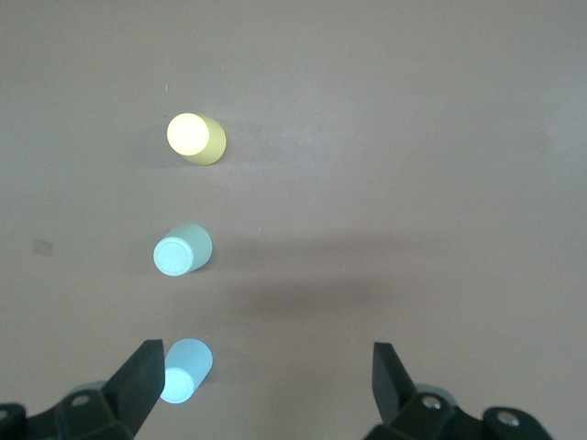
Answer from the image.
In terms of distance to the camera, between the surface at (539, 15) and the surface at (190, 142) the larger belongs to the surface at (539, 15).
The surface at (490, 53) appears at a camera distance of 0.55 meters.
Relative to the surface at (430, 405), the surface at (531, 292) is further back by 0.49 meters.
In camera coordinates, the surface at (567, 406) has a depth of 0.62 meters.
